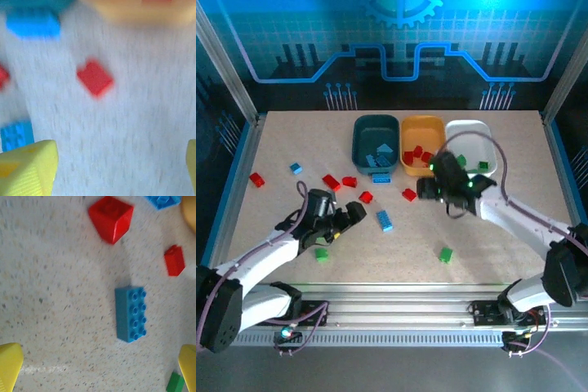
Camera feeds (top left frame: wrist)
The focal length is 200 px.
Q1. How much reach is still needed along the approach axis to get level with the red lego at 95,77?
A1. approx. 146 millimetres

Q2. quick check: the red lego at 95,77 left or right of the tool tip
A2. left

